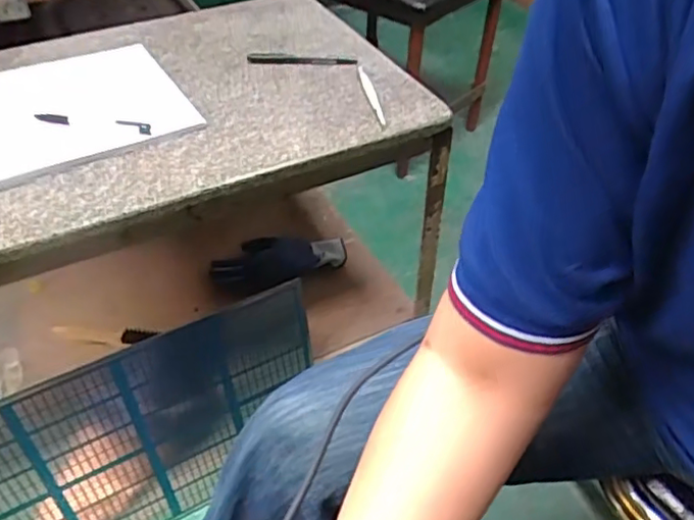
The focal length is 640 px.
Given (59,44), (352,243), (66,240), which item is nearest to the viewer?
(66,240)

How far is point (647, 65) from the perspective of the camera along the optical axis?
237 millimetres

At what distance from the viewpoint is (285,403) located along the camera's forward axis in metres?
0.534

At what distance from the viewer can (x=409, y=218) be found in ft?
4.816

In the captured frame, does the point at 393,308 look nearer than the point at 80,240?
No

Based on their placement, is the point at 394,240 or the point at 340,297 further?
the point at 394,240

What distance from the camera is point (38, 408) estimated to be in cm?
70.7

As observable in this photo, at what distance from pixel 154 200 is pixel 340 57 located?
35.7 centimetres

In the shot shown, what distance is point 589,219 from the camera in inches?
11.19

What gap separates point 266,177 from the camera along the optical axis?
663mm

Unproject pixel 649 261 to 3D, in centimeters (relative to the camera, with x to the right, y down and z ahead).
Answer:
(14.3, 0.1, 30.2)

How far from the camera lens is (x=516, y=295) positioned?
313 millimetres

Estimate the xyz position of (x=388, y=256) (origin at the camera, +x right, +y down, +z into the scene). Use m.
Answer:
(0.089, -0.008, 1.373)

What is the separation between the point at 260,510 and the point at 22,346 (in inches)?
21.41

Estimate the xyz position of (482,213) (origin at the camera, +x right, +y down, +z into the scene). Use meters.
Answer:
(0.069, -0.024, 0.323)

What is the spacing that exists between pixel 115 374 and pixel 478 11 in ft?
5.401

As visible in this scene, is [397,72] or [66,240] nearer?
[66,240]

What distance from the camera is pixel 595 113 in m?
0.261

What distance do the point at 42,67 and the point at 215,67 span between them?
205 mm

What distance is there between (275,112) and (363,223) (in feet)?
2.330

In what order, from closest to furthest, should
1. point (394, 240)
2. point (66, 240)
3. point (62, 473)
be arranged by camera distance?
point (66, 240), point (62, 473), point (394, 240)

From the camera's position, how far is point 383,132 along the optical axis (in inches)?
28.12

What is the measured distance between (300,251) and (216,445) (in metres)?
0.357
